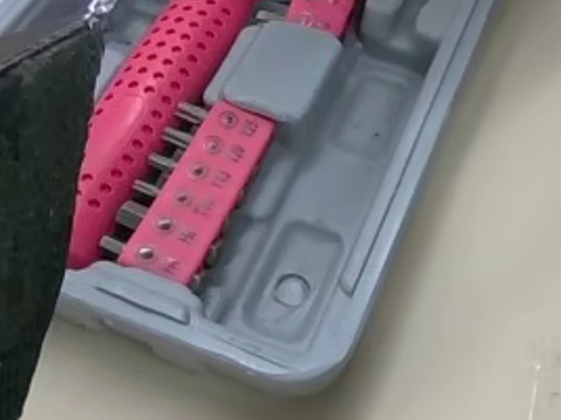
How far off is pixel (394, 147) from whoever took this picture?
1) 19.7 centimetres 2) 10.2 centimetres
1) 19.7 centimetres
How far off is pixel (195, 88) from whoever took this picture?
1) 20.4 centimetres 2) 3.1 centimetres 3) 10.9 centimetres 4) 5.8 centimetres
1) 20.4 centimetres
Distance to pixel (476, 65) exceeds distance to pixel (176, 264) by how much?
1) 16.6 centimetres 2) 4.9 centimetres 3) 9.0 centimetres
2) 4.9 centimetres
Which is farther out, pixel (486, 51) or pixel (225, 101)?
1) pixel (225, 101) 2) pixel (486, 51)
2) pixel (486, 51)
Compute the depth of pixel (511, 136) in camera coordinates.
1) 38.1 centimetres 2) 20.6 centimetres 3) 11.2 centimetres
2) 20.6 centimetres
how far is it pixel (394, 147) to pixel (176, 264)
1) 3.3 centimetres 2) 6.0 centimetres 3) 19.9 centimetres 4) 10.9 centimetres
2) 6.0 centimetres
